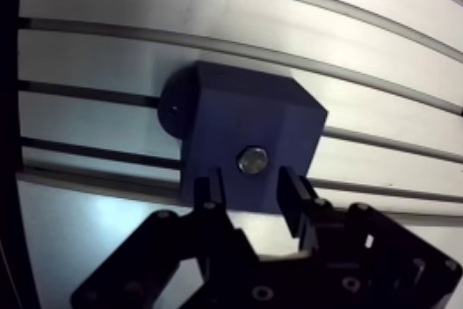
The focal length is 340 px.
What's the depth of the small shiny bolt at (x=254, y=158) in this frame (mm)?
Roughly 190 millimeters from the viewpoint.
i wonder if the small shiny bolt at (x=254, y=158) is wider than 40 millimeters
nope
